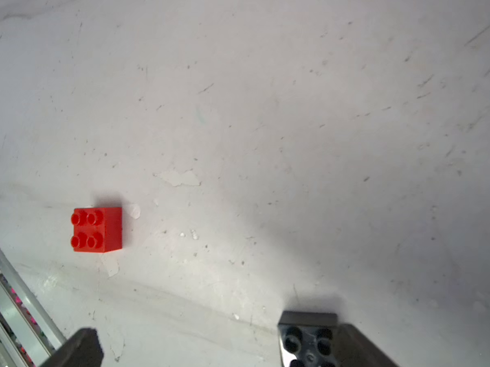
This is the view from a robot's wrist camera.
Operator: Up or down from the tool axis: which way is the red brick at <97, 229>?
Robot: down
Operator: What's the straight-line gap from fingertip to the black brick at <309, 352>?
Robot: around 8 centimeters
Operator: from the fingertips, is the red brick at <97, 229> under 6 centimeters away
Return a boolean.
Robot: false
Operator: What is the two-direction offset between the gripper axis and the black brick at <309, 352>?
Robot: 5 centimeters to the right, then 5 centimeters down
